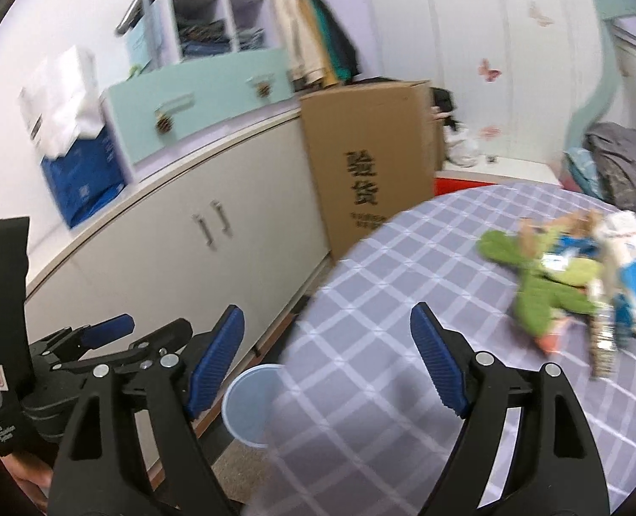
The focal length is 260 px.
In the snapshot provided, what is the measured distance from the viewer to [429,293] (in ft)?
0.68

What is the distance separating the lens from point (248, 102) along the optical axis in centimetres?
78.5

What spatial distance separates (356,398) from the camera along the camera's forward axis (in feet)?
0.50

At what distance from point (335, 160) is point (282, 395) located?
0.89 meters

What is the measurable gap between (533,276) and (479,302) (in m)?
0.05

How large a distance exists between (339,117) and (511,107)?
3.252 ft

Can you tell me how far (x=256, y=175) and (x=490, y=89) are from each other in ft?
4.10

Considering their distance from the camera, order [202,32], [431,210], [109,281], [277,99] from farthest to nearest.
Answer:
[277,99] → [202,32] → [109,281] → [431,210]

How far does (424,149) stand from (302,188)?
494 millimetres

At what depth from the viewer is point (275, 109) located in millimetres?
911

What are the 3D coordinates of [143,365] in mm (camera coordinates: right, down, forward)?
(-58, 37, 68)

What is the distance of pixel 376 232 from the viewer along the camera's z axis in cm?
29.0

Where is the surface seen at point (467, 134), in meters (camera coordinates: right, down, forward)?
(0.749, -0.607, 1.044)

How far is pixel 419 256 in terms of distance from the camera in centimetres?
24.5

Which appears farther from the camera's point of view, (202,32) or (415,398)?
(202,32)

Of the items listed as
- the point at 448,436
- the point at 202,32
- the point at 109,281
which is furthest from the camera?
the point at 202,32

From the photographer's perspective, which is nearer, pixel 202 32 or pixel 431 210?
pixel 431 210

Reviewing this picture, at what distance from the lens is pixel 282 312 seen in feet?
3.55

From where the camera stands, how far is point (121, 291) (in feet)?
1.62

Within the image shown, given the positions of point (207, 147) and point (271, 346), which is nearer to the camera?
point (207, 147)

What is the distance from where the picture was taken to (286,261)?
103.6 centimetres

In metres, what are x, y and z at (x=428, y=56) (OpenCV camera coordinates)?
(0.573, -1.046, 0.978)

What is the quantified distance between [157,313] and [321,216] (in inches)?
31.85
